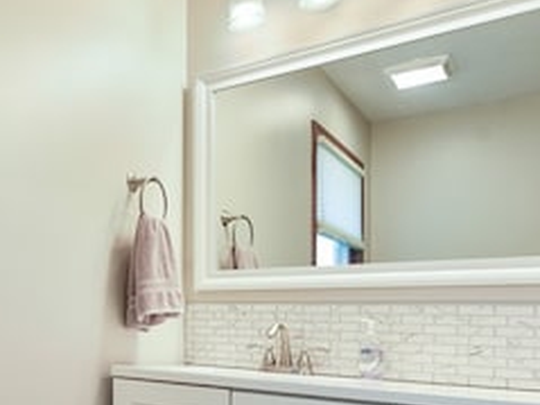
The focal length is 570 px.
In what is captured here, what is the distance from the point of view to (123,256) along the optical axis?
174cm

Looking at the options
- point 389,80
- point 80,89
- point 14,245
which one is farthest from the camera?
point 389,80

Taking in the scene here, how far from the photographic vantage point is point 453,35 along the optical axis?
6.24 ft

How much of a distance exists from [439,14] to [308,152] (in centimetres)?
50

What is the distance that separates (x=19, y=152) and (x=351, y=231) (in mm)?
1031

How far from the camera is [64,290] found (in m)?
1.48

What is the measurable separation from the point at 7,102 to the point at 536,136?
1375mm

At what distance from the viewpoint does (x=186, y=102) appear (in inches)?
85.9

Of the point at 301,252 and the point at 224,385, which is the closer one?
the point at 224,385

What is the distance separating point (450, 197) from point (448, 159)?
4.6 inches

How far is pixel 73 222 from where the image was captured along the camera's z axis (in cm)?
154

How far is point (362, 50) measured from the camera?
6.46 ft

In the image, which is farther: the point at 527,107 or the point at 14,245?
the point at 527,107

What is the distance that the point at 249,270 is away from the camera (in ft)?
6.47

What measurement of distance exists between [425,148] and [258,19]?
2.26 ft

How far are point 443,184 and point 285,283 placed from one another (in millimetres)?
517

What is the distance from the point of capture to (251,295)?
1949 mm

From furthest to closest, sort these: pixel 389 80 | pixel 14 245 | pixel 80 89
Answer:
pixel 389 80, pixel 80 89, pixel 14 245

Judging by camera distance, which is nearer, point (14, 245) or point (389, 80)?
point (14, 245)

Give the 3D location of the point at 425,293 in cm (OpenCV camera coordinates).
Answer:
(41, 27, 176)

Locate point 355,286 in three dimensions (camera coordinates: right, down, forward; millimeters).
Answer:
(235, 263, 1821)

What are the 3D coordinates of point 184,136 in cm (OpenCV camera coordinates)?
(-33, -23, 215)

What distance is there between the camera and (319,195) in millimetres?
1964
